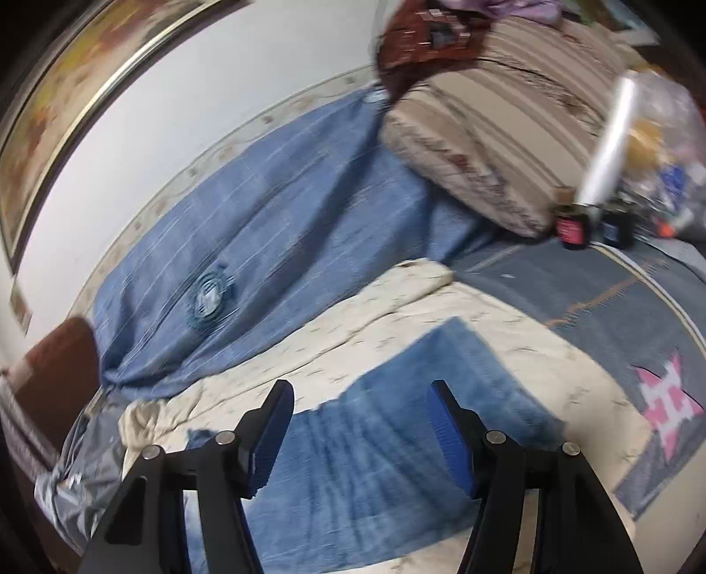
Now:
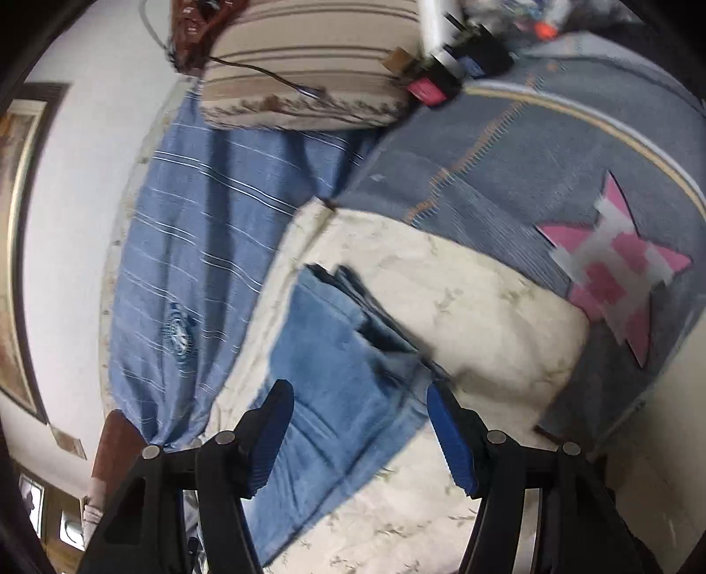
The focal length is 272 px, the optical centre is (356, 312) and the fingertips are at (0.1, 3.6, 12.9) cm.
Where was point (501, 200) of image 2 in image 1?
[615, 341]
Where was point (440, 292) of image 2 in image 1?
[572, 387]
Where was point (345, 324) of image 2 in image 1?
[488, 384]
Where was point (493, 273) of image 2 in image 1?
[610, 386]
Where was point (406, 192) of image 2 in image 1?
[544, 303]
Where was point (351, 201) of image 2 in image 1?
[478, 282]
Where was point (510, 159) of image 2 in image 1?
[623, 315]
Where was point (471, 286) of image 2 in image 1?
[596, 390]
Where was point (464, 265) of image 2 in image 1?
[593, 374]
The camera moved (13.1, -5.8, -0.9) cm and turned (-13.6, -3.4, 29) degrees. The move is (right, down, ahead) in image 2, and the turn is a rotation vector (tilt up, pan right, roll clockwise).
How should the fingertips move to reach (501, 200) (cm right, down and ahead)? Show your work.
Same point in image 1: (615, 341)
Lens distortion: too large to triangulate
Depth ≈ 14.5 cm
Right of the camera ≈ 9.2 cm
Down from the camera ≈ -7.1 cm
From the fingertips = (right, down, depth) − fingertips = (9.2, -7.1, 14.5) − (0.1, 3.6, 12.9) = (9.1, -10.7, 1.6) cm
Between the fingers? no
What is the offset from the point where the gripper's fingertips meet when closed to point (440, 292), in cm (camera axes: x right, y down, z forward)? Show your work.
Same point in image 1: (572, 387)
Lens distortion: too large to triangulate
Depth ≈ 16.0 cm
Right of the camera ≈ 5.1 cm
Down from the camera ≈ -1.2 cm
From the fingertips = (right, down, depth) − fingertips = (5.1, -1.2, 16.0) − (0.1, 3.6, 12.9) = (5.0, -4.8, 3.1) cm
Between the fingers? no
